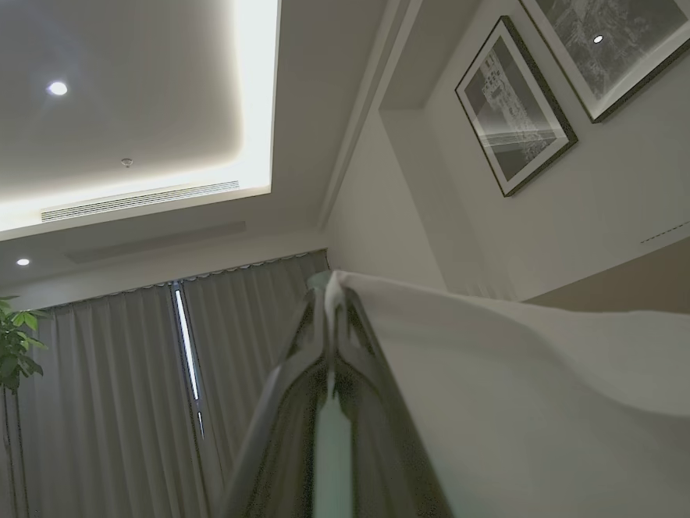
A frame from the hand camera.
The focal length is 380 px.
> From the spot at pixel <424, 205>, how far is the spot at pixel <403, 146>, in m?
0.368 m.
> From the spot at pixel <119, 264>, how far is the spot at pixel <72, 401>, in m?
1.193 m.
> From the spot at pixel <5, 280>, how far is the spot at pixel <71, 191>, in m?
1.217 m.
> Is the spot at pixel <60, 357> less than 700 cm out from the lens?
Yes.
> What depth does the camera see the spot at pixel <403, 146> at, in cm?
209.4 cm.
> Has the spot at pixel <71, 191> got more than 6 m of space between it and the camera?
No.
